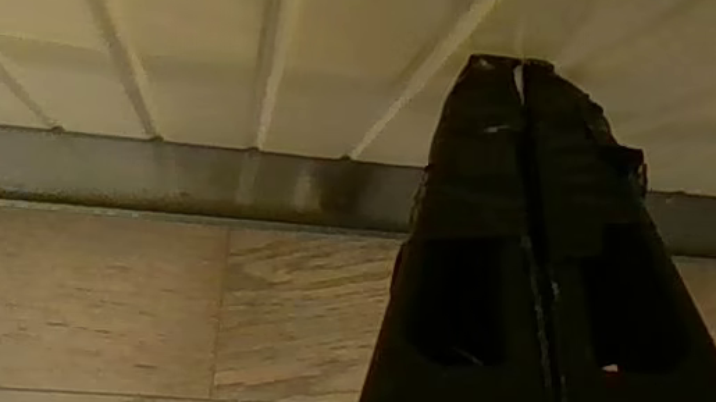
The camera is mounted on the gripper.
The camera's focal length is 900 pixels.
The spot at pixel [41, 392] is at a depth of 456 mm.
The spot at pixel [273, 360] lies at a distance from the spot at pixel [2, 319] of about 134 mm.
From the lens, the spot at pixel [2, 319] is about 457 mm away.
The spot at pixel [243, 258] lies at roughly 476 mm from the camera.
The spot at pixel [234, 334] is at a depth of 471 mm.
Relative to the camera, the spot at pixel [0, 366] sits at a depth of 454 mm.
From the spot at pixel [41, 392] to the spot at pixel [234, 334] it is 95 mm.
